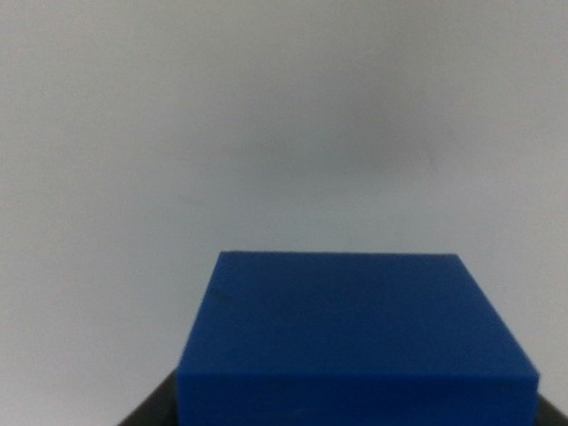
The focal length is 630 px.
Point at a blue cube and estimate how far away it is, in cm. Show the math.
Position in the image: (358, 377)
Opposite edges: (177, 376), (538, 376)
Size in pixels = 538 − 177 = 361 px
Physical size ≈ 5.3 cm
Depth = focal length × physical size / size in pixels = 630 × 5.3 / 361 = 9.2 cm
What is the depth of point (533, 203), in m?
0.195
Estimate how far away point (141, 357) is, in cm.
19.8
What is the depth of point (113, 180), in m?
0.183
